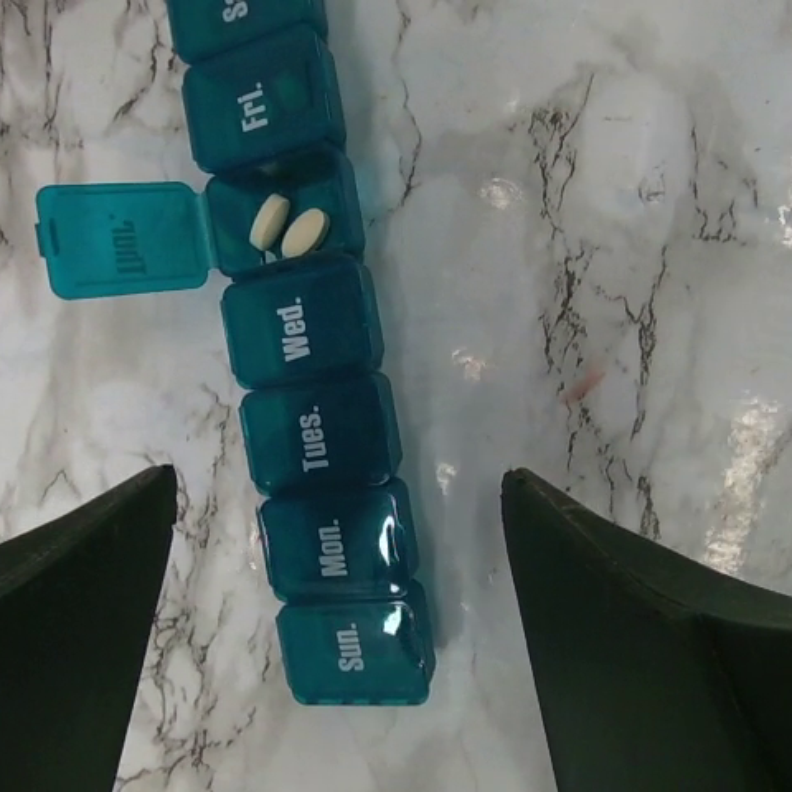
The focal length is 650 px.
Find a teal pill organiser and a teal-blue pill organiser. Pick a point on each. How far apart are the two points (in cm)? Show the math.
Teal pill organiser: pixel (337, 543), depth ≈ 16.5 cm
Teal-blue pill organiser: pixel (352, 652), depth ≈ 16.7 cm
Difference in the image plane ≈ 2.9 cm
Depth difference = 16.7 − 16.5 = 0.2 cm
Distance = √(difference in the image plane² + depth difference²) = √(2.9² + 0.2²) = 2.9 cm
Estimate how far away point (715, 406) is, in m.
0.157
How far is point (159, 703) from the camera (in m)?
0.217
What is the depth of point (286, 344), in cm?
16.5
